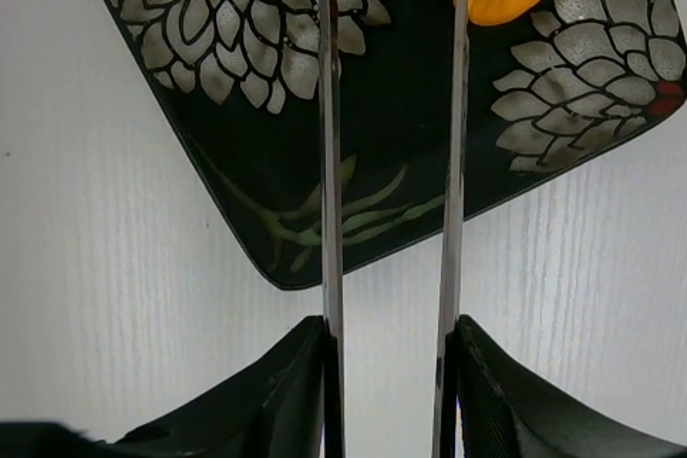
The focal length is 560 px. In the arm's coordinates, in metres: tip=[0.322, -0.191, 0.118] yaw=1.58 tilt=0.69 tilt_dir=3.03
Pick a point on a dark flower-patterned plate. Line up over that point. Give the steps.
Dark flower-patterned plate: pixel (391, 130)
Spot straight below the gripper: (372, 270)
Offset right in the image ≈ 0.011 m
Offset up in the image ≈ 0.056 m
Image right, in the arm's axes = (cos(yaw), sin(yaw)) = (cos(1.58), sin(1.58)) = (-0.009, 1.000)
Image up, in the arm's axes = (-sin(yaw), cos(yaw)) = (-1.000, -0.009)
Move = offset right × image right + offset up × image up = 0.011 × (-0.009, 1.000) + 0.056 × (-1.000, -0.009) = (-0.056, 0.010) m
New position = tip + move = (0.322, -0.191) + (-0.056, 0.010) = (0.266, -0.181) m
Length of the move = √((-0.056)² + 0.010²) = 0.057 m
Lined up already (within 0.02 m)? 0.057 ≥ 0.02, so no
